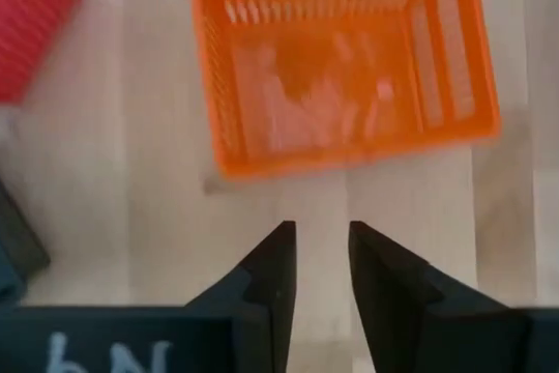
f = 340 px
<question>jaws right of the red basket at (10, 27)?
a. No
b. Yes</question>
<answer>b</answer>
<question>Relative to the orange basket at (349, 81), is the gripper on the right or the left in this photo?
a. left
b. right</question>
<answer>a</answer>
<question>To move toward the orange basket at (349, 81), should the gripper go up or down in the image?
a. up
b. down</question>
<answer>a</answer>
